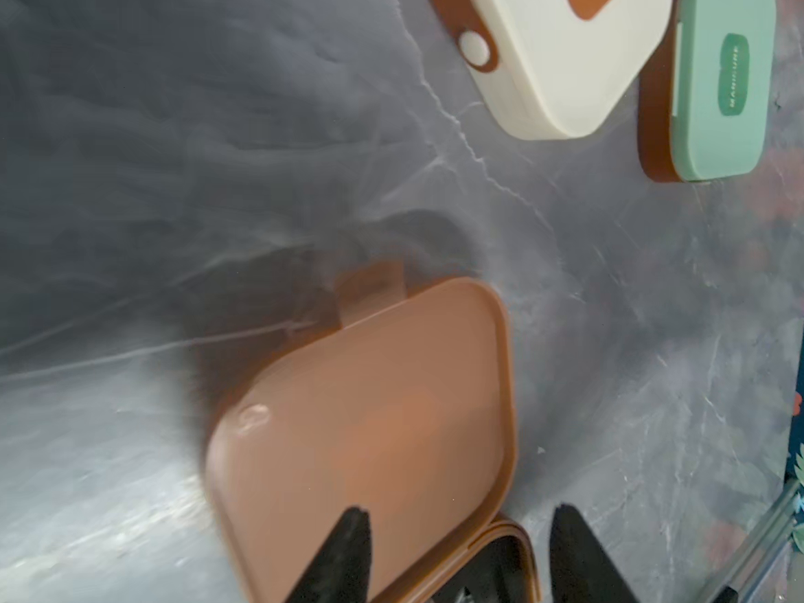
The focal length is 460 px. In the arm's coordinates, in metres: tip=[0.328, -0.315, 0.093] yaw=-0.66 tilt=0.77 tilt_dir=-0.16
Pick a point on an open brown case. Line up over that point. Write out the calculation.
Open brown case: pixel (373, 397)
Where the gripper would land: (325, 412)
Offset right in the picture ≈ 0.018 m
Offset up in the picture ≈ 0.000 m
Picture right, in the arm's axes = (cos(yaw), sin(yaw)) = (cos(-0.66), sin(-0.66)) = (0.790, -0.613)
Picture up, in the arm's axes = (-sin(yaw), cos(yaw)) = (0.613, 0.790)
Move = offset right × picture right + offset up × picture up = 0.018 × (0.790, -0.613) + 0.000 × (0.613, 0.790) = (0.014, -0.011) m
New position = tip + move = (0.328, -0.315) + (0.014, -0.011) = (0.342, -0.326) m
Length of the move = √(0.014² + (-0.011)²) = 0.018 m
Lined up to begin with (within 0.02 m)? 0.018 < 0.02, so yes
